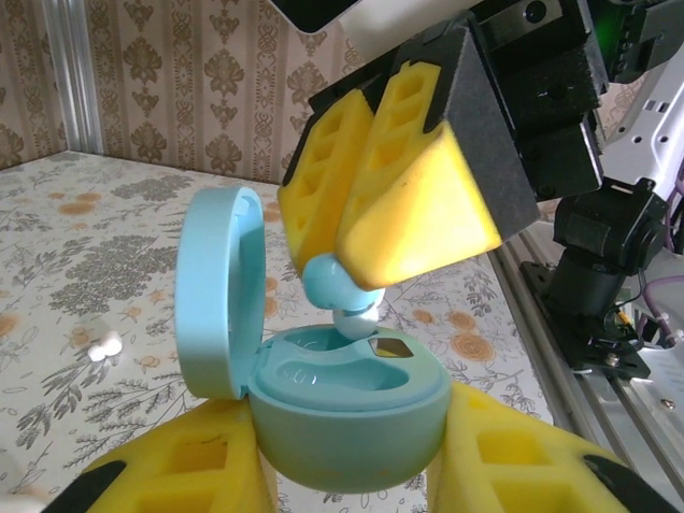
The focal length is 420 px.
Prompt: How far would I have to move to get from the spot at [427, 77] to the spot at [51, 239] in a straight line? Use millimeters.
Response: Estimated: 484 millimeters.

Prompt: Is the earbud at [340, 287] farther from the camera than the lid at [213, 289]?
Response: Yes.

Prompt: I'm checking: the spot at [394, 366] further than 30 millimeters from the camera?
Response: Yes.

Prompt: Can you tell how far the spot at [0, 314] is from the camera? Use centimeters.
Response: Roughly 33.9 centimeters from the viewpoint.

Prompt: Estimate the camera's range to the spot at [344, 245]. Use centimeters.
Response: The camera is 9.6 centimeters from the spot at [344, 245].

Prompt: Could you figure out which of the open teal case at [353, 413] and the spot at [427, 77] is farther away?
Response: The spot at [427, 77].

